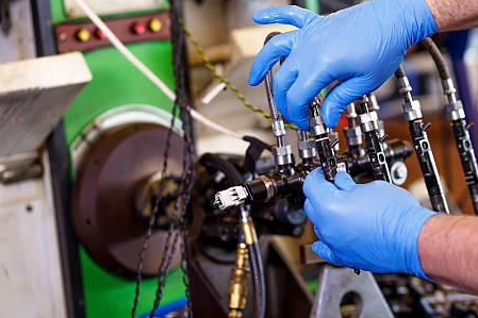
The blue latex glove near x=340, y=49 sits 1.002 metres from the camera.
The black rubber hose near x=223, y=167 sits 1.095 metres from the camera.
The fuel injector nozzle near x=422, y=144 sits 1.085 metres from the camera.
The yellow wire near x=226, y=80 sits 1.271 metres from the camera.
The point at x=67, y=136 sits 1.273 metres from the camera.
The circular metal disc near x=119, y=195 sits 1.264 metres from the camera.
